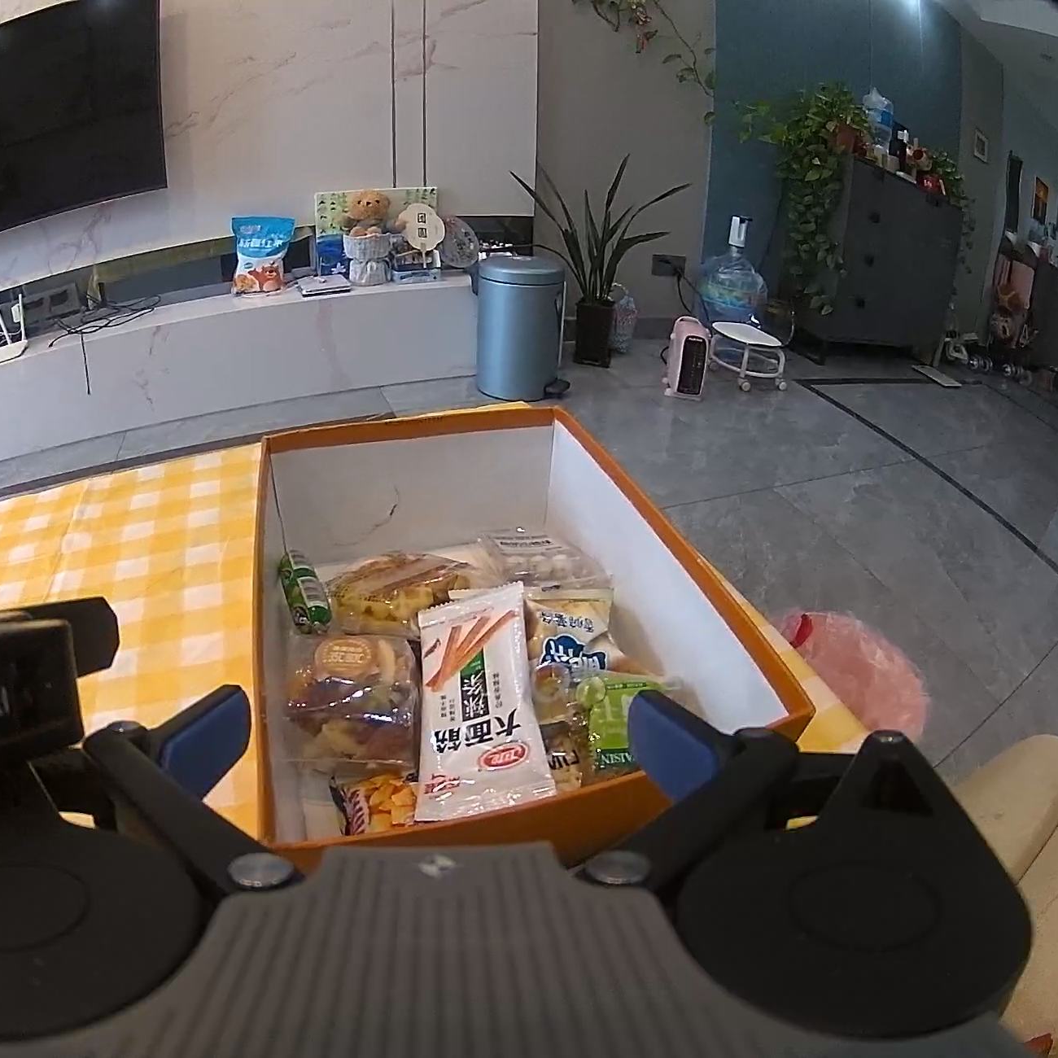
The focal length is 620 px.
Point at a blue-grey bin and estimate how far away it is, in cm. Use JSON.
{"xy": [521, 291], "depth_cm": 158.3}
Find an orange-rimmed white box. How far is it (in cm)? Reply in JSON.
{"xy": [353, 490], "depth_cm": 43.2}
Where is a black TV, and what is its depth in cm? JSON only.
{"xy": [32, 119], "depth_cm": 118.0}
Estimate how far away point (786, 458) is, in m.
1.51
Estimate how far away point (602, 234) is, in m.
1.83
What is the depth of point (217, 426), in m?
1.66
